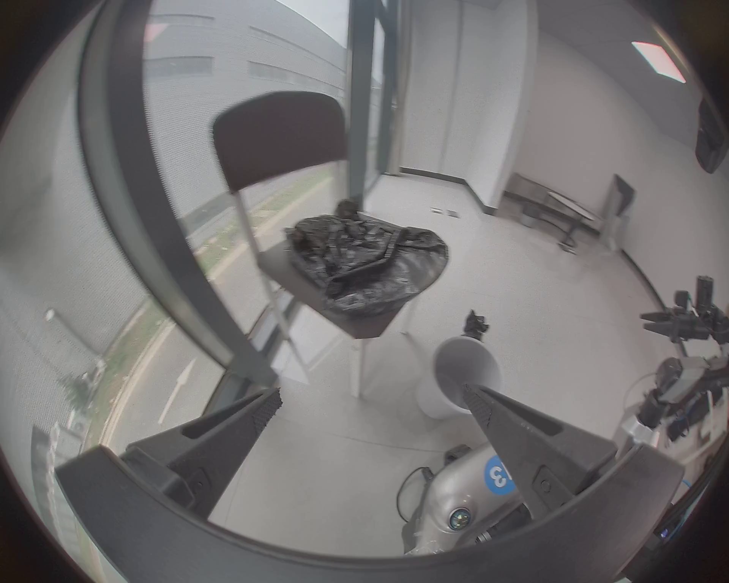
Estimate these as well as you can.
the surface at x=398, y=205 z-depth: 1.82 meters
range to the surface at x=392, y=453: 0.52 meters
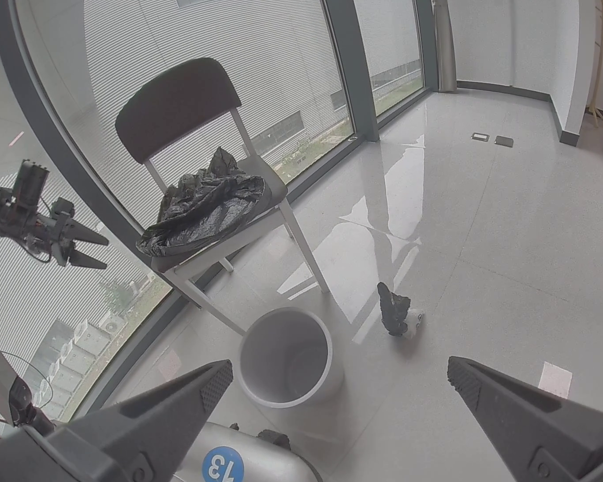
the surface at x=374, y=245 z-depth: 0.88 meters
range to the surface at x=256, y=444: 0.35 meters
